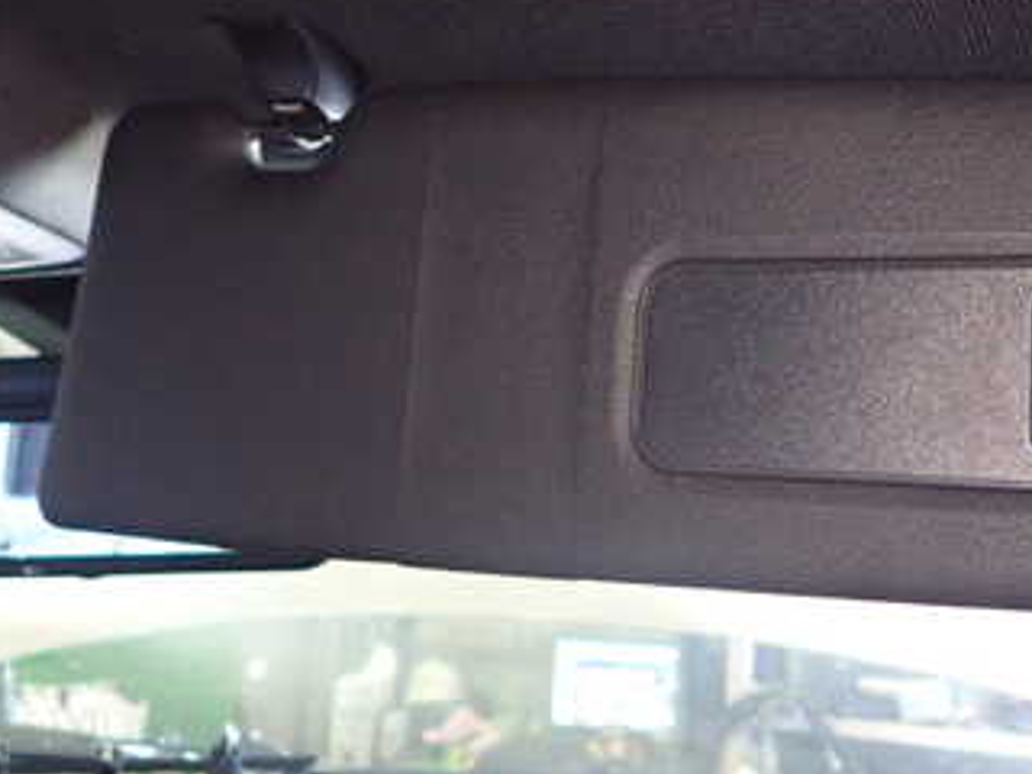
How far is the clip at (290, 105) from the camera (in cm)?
48.5
